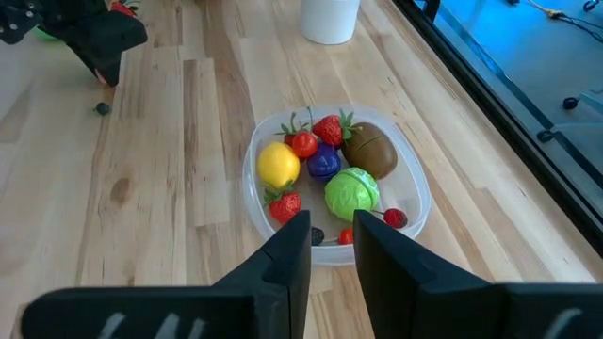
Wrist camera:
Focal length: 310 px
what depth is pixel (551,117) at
It's 192.5 centimetres away.
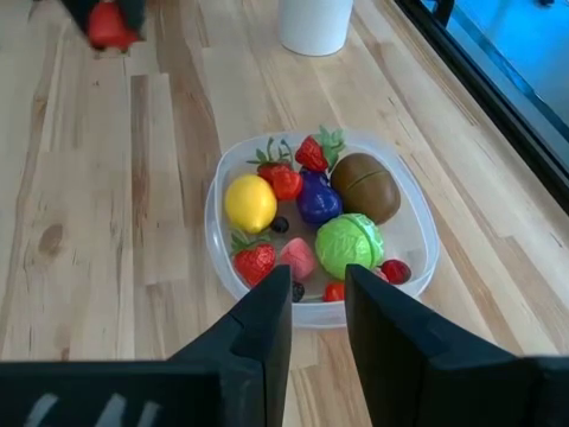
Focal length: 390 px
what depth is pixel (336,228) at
It's 29.6 centimetres away.
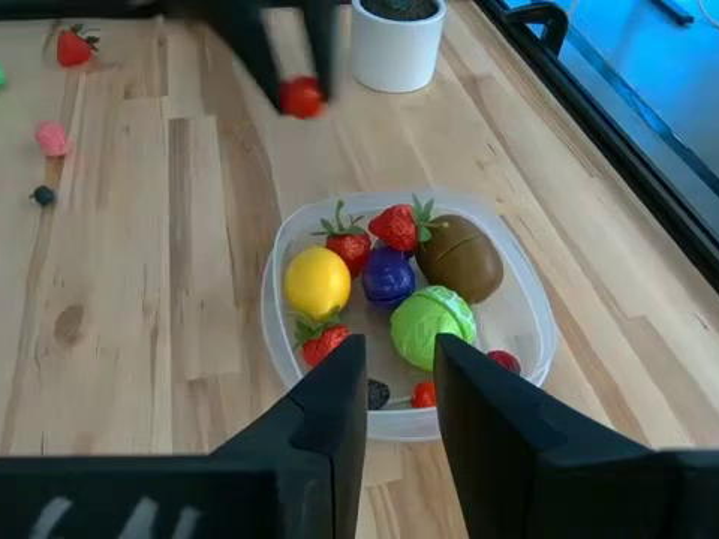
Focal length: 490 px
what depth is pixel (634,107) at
It's 232.6 centimetres away.
